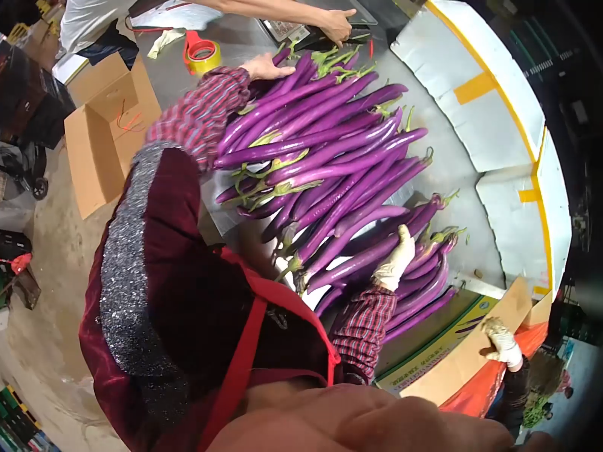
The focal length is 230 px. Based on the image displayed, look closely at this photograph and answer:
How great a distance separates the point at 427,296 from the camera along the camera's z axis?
623mm

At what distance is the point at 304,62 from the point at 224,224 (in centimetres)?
47.3

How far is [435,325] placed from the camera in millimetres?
712

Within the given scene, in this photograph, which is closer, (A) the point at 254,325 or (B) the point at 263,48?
(A) the point at 254,325

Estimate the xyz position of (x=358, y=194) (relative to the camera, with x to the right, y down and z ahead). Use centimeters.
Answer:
(13.3, -7.3, 53.1)

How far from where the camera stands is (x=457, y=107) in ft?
2.034

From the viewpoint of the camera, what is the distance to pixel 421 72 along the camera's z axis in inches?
25.04

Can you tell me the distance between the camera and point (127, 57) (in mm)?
623

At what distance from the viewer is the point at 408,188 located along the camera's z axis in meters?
0.642

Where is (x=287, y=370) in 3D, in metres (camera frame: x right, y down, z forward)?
(-0.011, 0.137, 0.188)

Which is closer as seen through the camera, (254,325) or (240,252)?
(254,325)

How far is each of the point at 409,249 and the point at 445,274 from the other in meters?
0.303

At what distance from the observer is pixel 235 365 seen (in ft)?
0.510

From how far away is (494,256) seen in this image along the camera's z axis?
761mm

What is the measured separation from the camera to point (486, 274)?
0.755 metres

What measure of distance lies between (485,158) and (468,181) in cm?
15.5

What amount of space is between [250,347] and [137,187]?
0.188 metres

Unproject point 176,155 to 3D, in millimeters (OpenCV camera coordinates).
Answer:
(-139, -80, 224)

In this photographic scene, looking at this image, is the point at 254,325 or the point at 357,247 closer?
the point at 254,325

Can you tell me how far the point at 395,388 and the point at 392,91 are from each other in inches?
34.57

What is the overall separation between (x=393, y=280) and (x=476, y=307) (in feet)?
1.974
